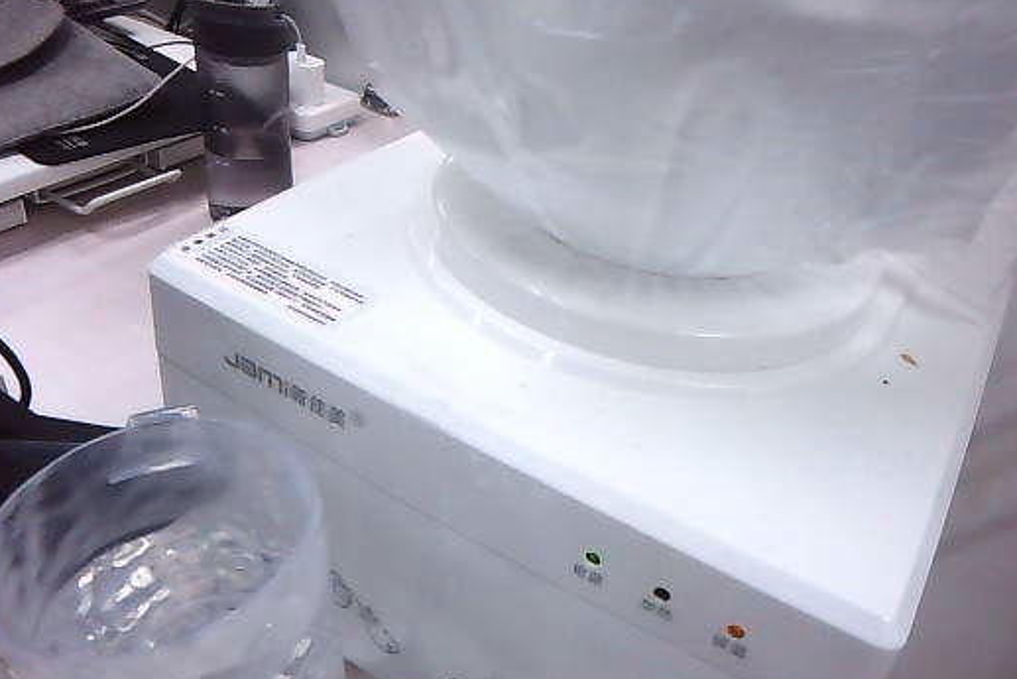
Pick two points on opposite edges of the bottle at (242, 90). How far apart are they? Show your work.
True size ≈ 6.5 cm
Edges: (202, 95), (288, 86)
Size in pixels = √((288 − 202)² + (95 − 86)²) = 86 px
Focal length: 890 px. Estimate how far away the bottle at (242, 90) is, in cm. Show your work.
Depth = focal length × true size / size in pixels = 890 × 6.5 / 86 = 67.3 cm
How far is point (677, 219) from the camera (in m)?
0.277
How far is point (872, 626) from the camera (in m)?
0.246
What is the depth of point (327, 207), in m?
0.383
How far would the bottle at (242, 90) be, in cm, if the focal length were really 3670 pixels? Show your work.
Depth = focal length × true size / size in pixels = 3670 × 6.5 / 86 = 277.4 cm
